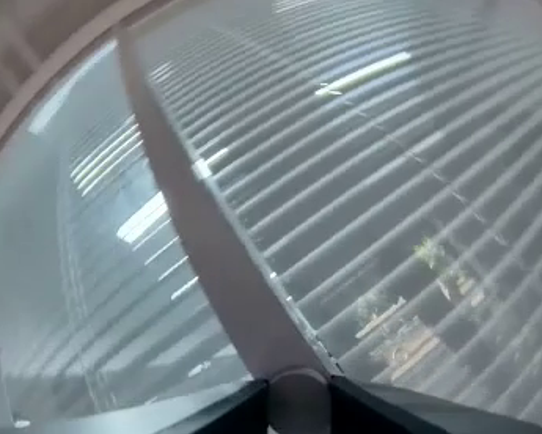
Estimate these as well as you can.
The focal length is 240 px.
- I need to know which is nearer the camera, the point at x=440, y=268 or the point at x=286, y=384.
- The nearer one is the point at x=286, y=384.
- Measure how far the wand located at x=205, y=222 and the point at x=316, y=286 are from each other. Measure in cm.
- approx 8 cm
- What's the camera depth reading for the wand located at x=205, y=222 (cm)?
- Depth: 15 cm.
- Camera distance of the point at x=428, y=304 (cm)?
- Its depth is about 11 cm.
- Can you measure the point at x=286, y=384 to the point at x=440, y=268 (cm)?
- roughly 11 cm
- Say how far the point at x=220, y=294 is from the point at x=303, y=398. Measure in cm.
- About 7 cm apart.
- Give me the depth of the point at x=220, y=294. Measure in cm.
- The point at x=220, y=294 sits about 12 cm away.
- Camera-to-point at x=316, y=286 range (cm)?
- Close to 13 cm.
